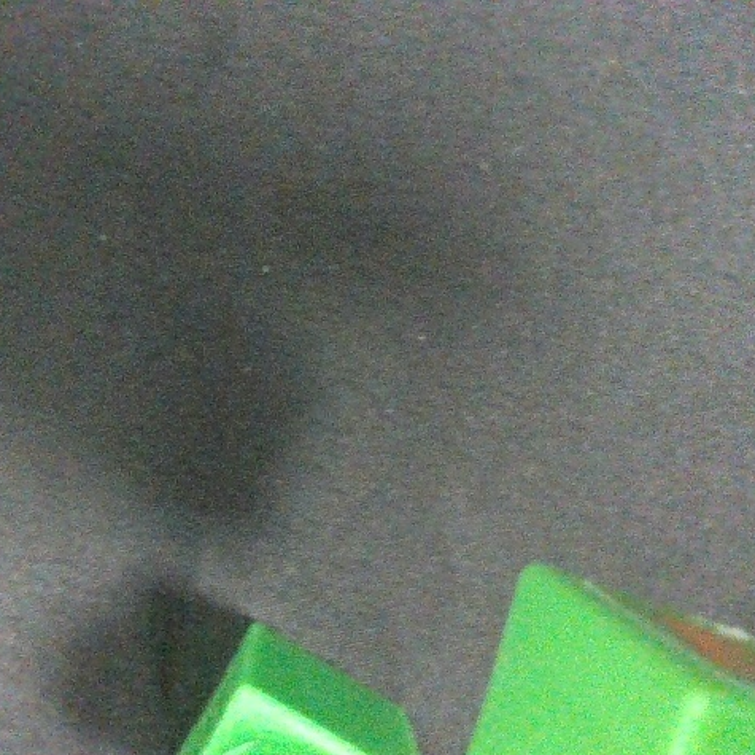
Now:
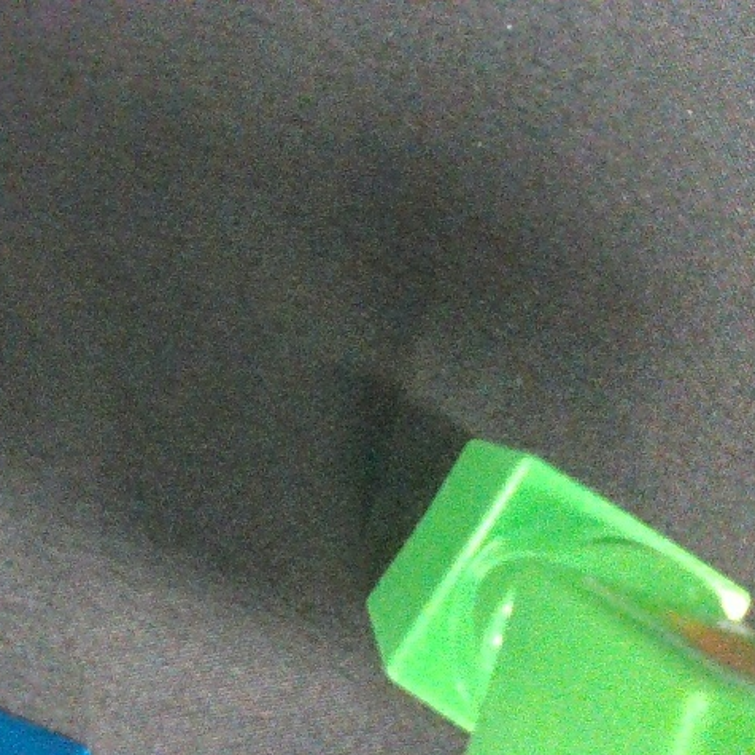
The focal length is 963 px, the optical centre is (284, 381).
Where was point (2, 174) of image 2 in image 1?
out of view
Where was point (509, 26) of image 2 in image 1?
[270, 268]
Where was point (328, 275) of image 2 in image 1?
[123, 485]
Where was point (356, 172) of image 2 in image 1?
[145, 396]
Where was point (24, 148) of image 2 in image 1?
out of view
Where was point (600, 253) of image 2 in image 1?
[354, 460]
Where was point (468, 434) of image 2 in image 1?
[248, 620]
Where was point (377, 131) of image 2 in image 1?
[161, 360]
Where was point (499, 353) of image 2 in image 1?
[273, 548]
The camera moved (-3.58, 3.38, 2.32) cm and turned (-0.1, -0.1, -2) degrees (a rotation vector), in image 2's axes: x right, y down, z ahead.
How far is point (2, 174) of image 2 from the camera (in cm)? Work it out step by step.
In image 1: out of view, so can't triangulate
Depth by eye ≈ 15.0 cm
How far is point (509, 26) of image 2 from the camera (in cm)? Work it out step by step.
In image 1: (270, 268)
Lens distortion: small
Without the rotation = (270, 268) rotated by (0.1, 0.1, 2) degrees = (276, 266)
Disparity in y = 266 − 26 = 240 px
Pixels from centre = 266 − 381 = -115 px
Depth = (focal length × move down − pixels from centre × move ahead) / disparity = (963 × 3.38 − (-115) × 2.32) / 240 = (3254.94 − (-266.8)) / 240 = 3521.74 / 240 = 14.7 cm
